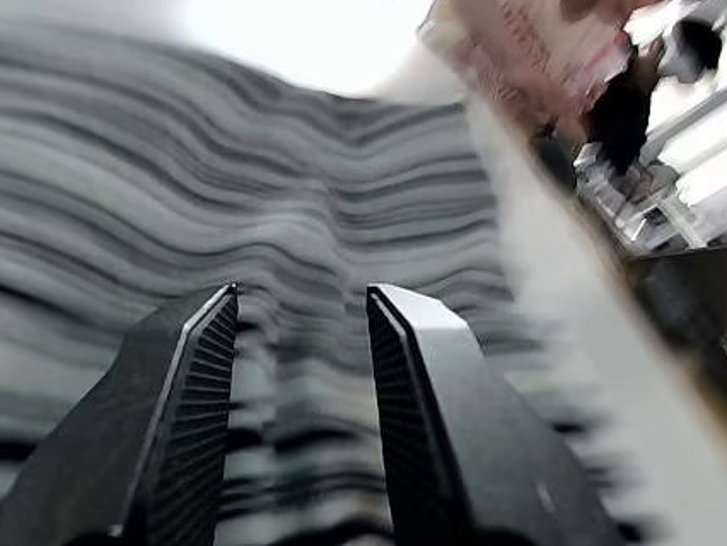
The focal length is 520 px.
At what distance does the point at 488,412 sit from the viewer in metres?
0.064

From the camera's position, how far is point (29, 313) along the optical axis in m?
0.098

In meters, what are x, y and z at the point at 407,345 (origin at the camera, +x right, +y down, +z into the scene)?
(0.006, 0.010, 0.076)

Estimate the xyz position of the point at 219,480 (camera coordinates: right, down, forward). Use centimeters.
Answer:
(-2.3, 3.4, 8.3)

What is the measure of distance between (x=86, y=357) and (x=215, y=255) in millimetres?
49

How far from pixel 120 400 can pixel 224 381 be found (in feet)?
0.090

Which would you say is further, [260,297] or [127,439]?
[260,297]

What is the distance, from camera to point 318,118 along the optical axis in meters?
0.229

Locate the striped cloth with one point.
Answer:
(108, 220)

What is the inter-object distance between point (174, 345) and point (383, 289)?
0.122 feet

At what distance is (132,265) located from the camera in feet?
0.398

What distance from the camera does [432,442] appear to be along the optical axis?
0.061 m

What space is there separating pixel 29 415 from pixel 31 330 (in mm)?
17

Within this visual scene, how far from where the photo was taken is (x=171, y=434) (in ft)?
0.194

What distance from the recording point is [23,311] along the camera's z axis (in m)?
0.097

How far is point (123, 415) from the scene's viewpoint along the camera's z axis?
59 mm

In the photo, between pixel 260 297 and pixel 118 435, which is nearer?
pixel 118 435
